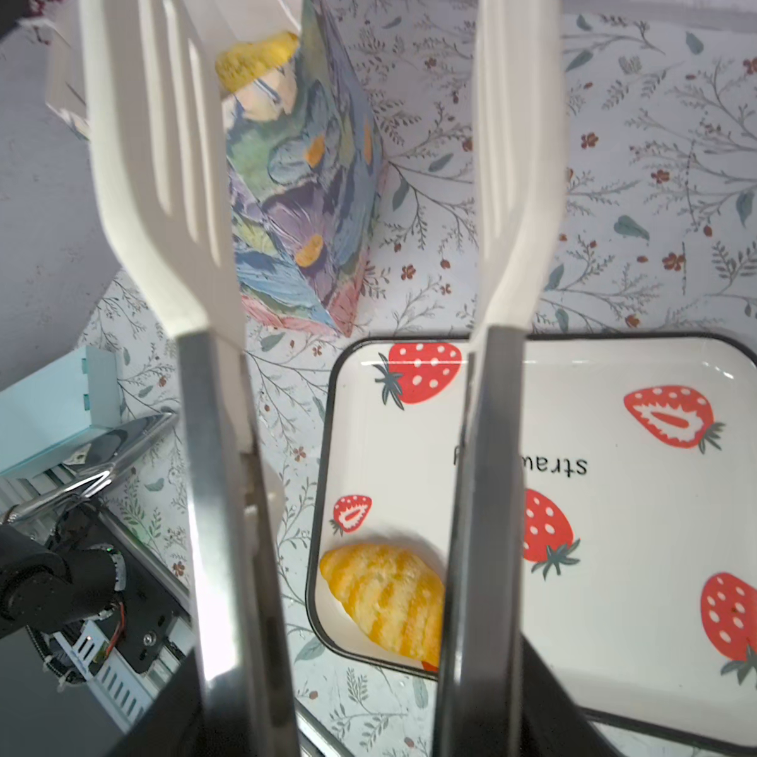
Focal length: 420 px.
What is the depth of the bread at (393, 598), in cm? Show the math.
True size: about 6.8 cm
Edges: (361, 629), (427, 566)
Apparent size = sqrt((427 - 361)^2 + (629 - 566)^2) = 91 px
Depth = focal length * true size / apparent size = 420 * 6.8 / 91 = 31.4 cm
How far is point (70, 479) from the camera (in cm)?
52.2
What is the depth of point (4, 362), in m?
0.59
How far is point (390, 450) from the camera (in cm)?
40.0
